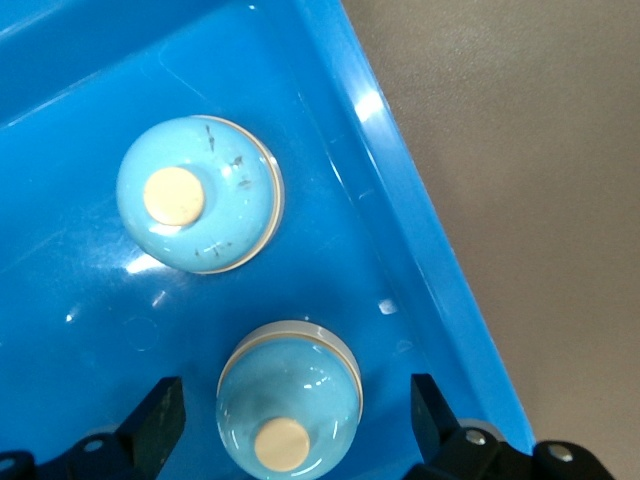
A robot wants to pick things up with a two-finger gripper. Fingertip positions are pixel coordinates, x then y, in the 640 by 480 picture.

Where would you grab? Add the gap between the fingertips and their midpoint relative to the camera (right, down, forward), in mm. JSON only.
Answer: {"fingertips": [[204, 90], [215, 294]], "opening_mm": 82, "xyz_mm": [-45, -19, 156]}

